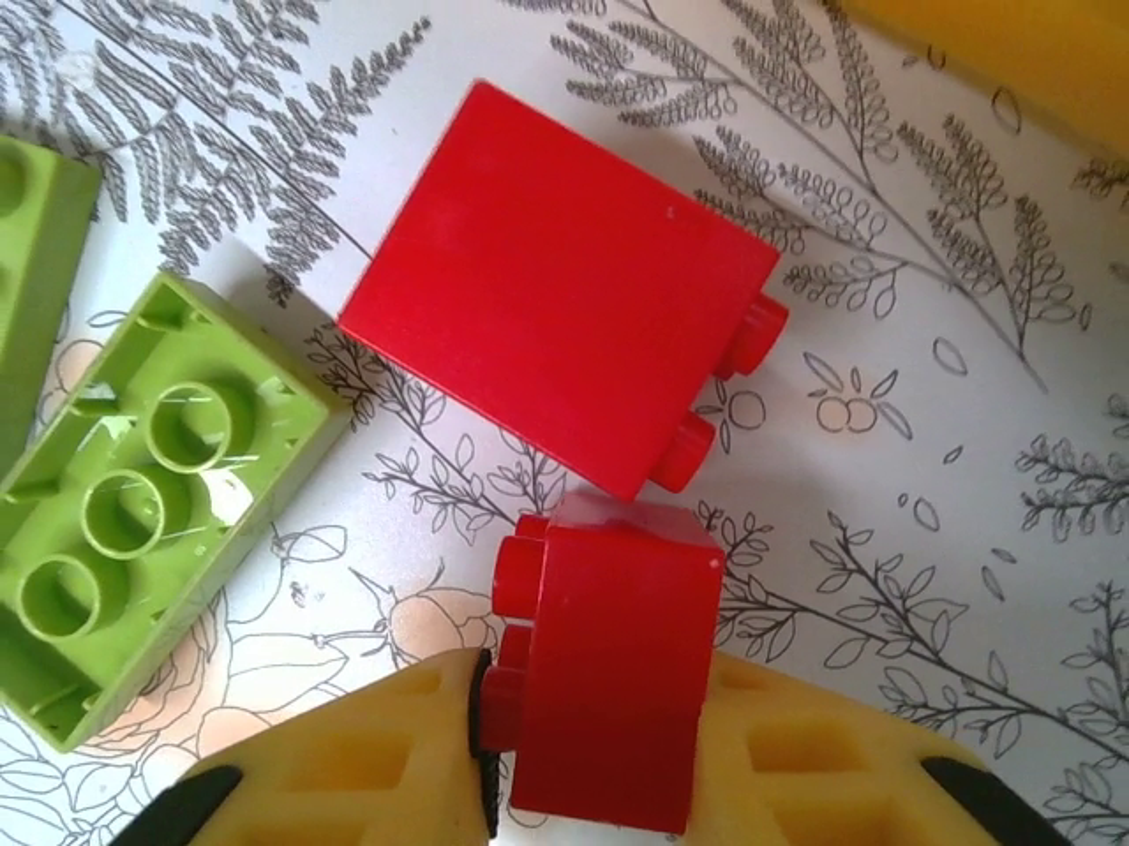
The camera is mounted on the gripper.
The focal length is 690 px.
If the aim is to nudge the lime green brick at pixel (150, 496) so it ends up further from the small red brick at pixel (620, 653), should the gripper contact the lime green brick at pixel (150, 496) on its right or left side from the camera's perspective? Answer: right
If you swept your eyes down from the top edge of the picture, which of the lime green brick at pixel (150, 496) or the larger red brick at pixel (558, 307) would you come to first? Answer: the larger red brick
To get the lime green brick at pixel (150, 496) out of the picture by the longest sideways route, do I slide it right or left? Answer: right
